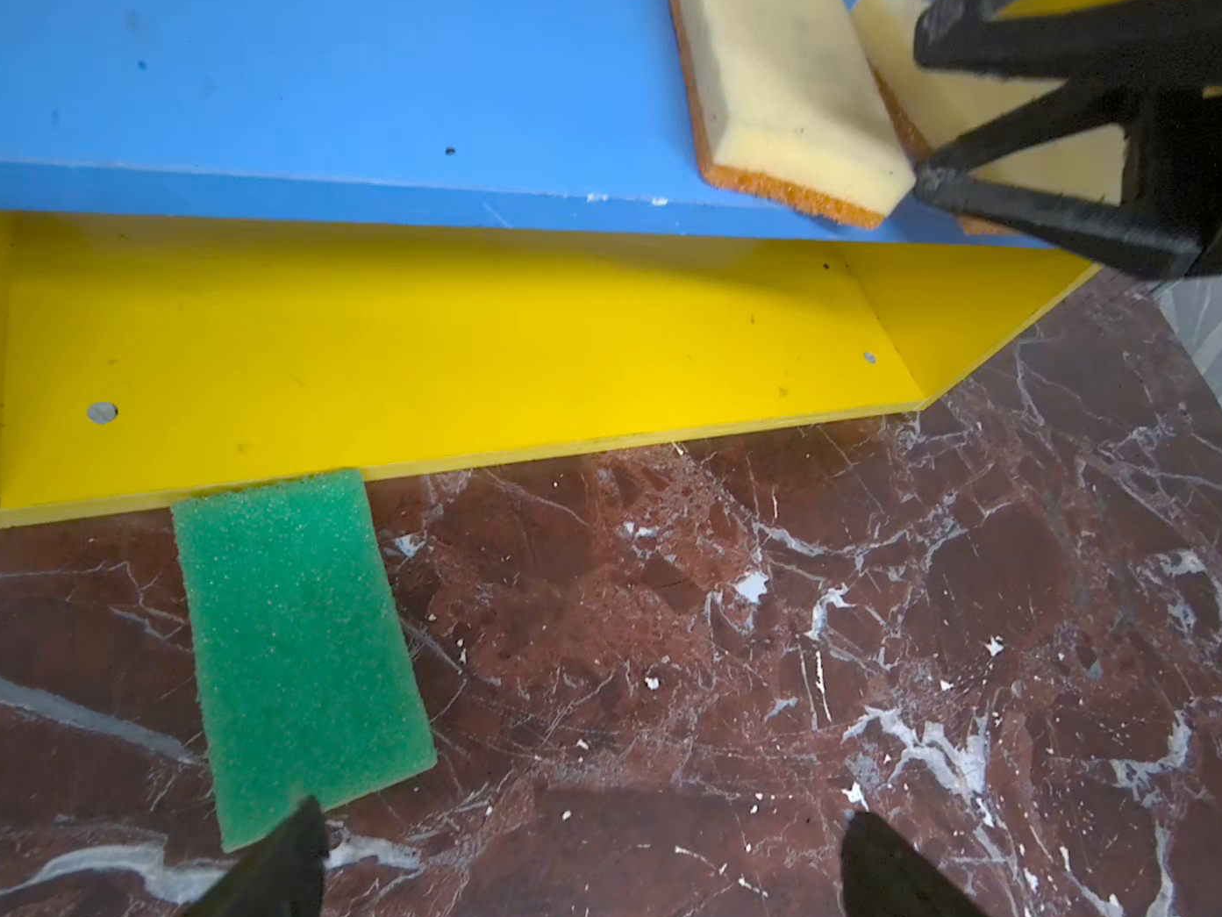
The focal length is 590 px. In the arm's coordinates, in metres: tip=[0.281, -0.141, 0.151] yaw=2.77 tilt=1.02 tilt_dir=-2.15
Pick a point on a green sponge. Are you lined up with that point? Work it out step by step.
Green sponge: at (312, 709)
Going straight down, the gripper lands at: (449, 866)
Offset right in the image ≈ -0.054 m
Offset up in the image ≈ 0.044 m
Image right, in the arm's axes = (cos(yaw), sin(yaw)) = (cos(2.77), sin(2.77)) = (-0.932, 0.363)
Image up, in the arm's axes = (-sin(yaw), cos(yaw)) = (-0.363, -0.932)
Move = offset right × image right + offset up × image up = -0.054 × (-0.932, 0.363) + 0.044 × (-0.363, -0.932) = (0.034, -0.061) m
Goal = tip + move = (0.281, -0.141) + (0.034, -0.061) = (0.315, -0.202) m
Distance to move = √(0.034² + (-0.061)²) = 0.070 m
Lined up (within 0.02 m)? 0.070 ≥ 0.02, so no
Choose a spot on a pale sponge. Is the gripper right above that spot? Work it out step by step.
Pale sponge: at (797, 143)
Going straight down, the gripper lands at: (449, 866)
Offset right in the image ≈ 0.068 m
Offset up in the image ≈ 0.182 m
Image right, in the arm's axes = (cos(yaw), sin(yaw)) = (cos(2.77), sin(2.77)) = (-0.932, 0.363)
Image up, in the arm's axes = (-sin(yaw), cos(yaw)) = (-0.363, -0.932)
Move = offset right × image right + offset up × image up = 0.068 × (-0.932, 0.363) + 0.182 × (-0.363, -0.932) = (-0.129, -0.145) m
Goal = tip + move = (0.281, -0.141) + (-0.129, -0.145) = (0.152, -0.286) m
Distance to move = √((-0.129)² + (-0.145)²) = 0.194 m
Lined up (within 0.02 m)? 0.194 ≥ 0.02, so no
